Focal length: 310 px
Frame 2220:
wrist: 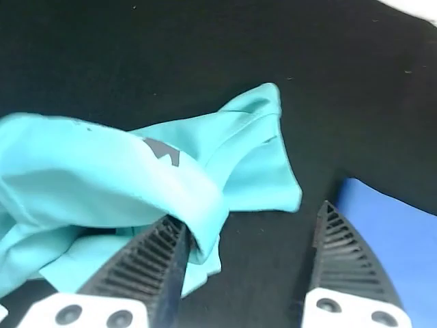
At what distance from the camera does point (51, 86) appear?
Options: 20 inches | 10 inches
10 inches
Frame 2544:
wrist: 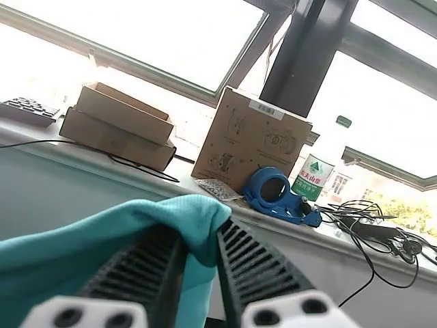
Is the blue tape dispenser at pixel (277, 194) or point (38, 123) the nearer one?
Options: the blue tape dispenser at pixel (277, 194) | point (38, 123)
point (38, 123)
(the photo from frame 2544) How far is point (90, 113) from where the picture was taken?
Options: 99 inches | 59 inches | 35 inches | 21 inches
21 inches
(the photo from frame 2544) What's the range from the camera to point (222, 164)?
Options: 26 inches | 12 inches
26 inches
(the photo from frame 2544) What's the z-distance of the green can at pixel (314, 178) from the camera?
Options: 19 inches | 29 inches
29 inches
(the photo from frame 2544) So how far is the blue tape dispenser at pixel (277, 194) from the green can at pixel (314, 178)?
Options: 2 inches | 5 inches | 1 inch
5 inches
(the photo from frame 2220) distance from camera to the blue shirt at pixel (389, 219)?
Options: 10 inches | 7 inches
10 inches
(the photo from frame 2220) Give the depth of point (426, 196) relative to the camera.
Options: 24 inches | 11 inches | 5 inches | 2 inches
11 inches
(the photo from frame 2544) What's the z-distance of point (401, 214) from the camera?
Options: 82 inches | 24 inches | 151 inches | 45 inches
45 inches
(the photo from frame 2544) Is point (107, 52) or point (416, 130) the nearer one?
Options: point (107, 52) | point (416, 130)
point (107, 52)
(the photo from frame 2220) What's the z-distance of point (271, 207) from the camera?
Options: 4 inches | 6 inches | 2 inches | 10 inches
10 inches
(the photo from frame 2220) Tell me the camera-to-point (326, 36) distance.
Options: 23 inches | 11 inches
11 inches
